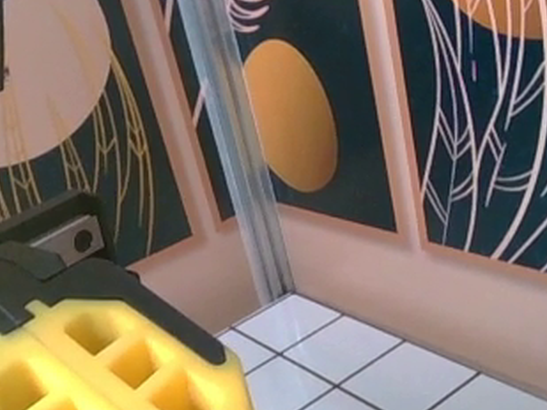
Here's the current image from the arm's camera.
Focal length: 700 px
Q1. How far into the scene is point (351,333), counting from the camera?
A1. approximately 0.787 m

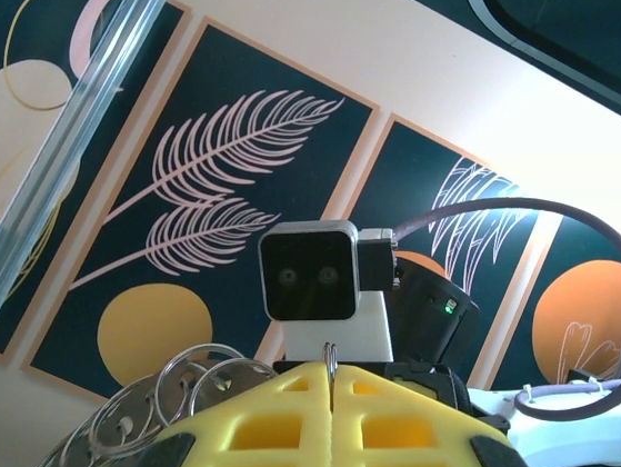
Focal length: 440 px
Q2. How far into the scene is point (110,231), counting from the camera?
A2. approximately 0.701 m

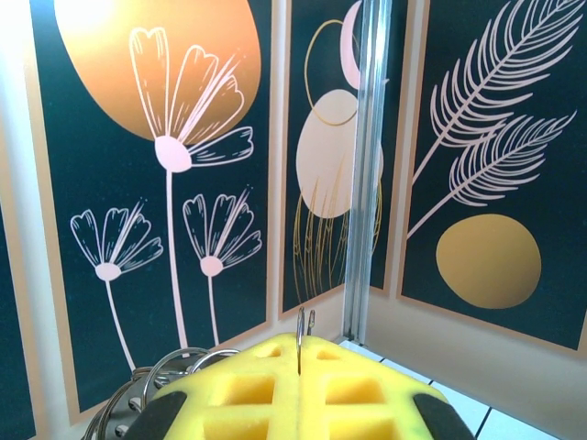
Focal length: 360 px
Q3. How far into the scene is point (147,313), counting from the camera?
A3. approximately 0.466 m

